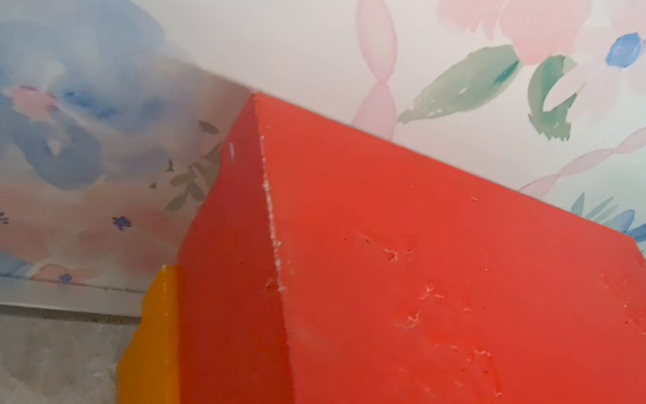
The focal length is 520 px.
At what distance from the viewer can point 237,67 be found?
323 millimetres

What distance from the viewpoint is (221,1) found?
295mm

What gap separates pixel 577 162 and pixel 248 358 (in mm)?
356

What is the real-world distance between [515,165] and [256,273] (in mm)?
291

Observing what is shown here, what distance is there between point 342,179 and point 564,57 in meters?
0.212

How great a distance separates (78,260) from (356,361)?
0.296 metres

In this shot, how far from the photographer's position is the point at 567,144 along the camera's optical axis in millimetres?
414

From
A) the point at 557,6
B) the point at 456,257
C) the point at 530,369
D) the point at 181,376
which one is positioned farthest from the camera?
the point at 557,6

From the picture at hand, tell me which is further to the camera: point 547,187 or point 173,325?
point 547,187

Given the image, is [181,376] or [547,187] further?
[547,187]

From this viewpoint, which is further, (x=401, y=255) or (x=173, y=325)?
(x=173, y=325)

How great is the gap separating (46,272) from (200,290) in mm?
201

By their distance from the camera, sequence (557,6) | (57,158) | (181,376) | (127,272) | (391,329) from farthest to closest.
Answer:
1. (127,272)
2. (57,158)
3. (557,6)
4. (181,376)
5. (391,329)

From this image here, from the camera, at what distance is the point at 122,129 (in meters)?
0.340

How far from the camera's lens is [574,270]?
30.4 centimetres

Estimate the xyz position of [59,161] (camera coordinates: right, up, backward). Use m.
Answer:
(-0.153, 0.020, -0.349)

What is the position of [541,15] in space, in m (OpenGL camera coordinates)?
(0.141, 0.111, -0.326)

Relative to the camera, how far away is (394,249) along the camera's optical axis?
0.228m

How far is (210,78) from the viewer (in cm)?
32.5

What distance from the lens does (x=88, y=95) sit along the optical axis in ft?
1.054

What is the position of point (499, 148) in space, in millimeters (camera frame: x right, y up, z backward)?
(142, 39, -403)

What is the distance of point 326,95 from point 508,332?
0.184 m

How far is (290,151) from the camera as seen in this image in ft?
0.762
